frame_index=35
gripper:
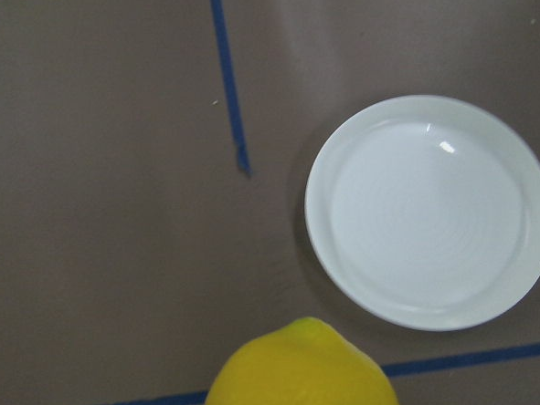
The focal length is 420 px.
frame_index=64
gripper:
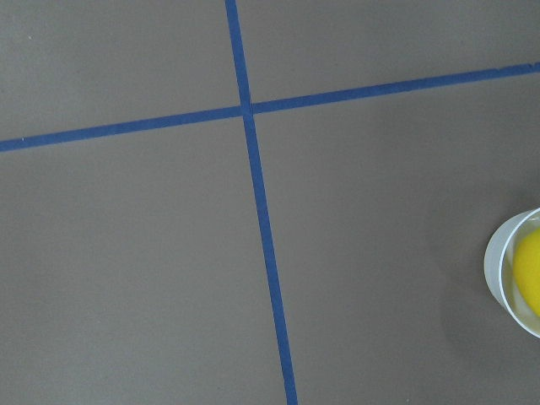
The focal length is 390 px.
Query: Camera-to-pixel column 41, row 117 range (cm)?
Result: About 35.9 cm.
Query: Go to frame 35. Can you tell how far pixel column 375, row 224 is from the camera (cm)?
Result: The depth is 33.6 cm.
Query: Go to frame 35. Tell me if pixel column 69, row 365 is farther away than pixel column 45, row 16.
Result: No.
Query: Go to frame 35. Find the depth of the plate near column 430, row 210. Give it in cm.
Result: 33.7 cm or so.
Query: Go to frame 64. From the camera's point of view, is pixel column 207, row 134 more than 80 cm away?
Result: No.
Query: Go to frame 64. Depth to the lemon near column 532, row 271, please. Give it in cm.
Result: I'd estimate 32.0 cm.
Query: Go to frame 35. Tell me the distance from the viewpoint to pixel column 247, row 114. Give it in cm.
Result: Estimated at 36.1 cm.
